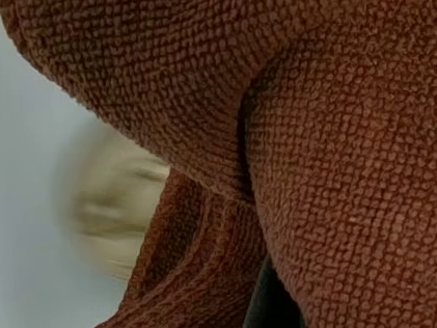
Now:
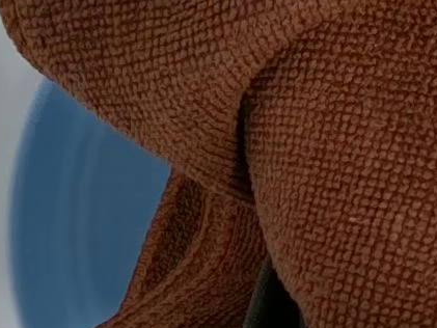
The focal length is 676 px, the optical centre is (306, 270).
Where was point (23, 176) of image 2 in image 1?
hidden
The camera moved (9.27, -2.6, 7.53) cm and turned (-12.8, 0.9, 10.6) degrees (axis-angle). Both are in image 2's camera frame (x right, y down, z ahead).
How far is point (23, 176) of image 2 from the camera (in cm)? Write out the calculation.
Match in image 1: hidden, so can't triangulate
Depth ~ 18.3 cm
